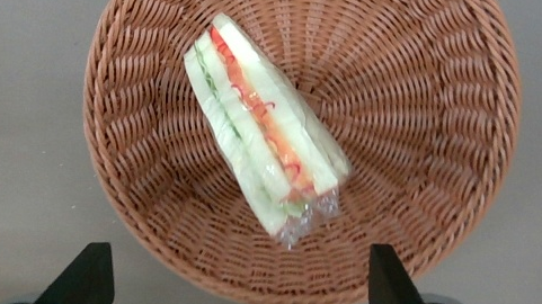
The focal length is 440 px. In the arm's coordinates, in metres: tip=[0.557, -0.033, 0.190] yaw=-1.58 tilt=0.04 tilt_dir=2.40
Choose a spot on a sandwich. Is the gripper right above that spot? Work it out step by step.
Sandwich: at (261, 131)
Going straight down, the gripper lands at: (257, 180)
Error right in the picture ≈ 0.002 m
Error up in the picture ≈ 0.023 m
Picture right, in the arm's axes = (cos(yaw), sin(yaw)) = (cos(-1.58), sin(-1.58)) = (-0.009, -1.000)
Picture up, in the arm's axes = (-sin(yaw), cos(yaw)) = (1.000, -0.009)
Move = error right × picture right + error up × picture up = 0.002 × (-0.009, -1.000) + 0.023 × (1.000, -0.009) = (0.023, -0.002) m
New position = tip + move = (0.557, -0.033) + (0.023, -0.002) = (0.580, -0.035) m
Length of the move = √(0.023² + (-0.002)²) = 0.023 m
Lined up (within 0.02 m)? 0.023 ≥ 0.02, so no
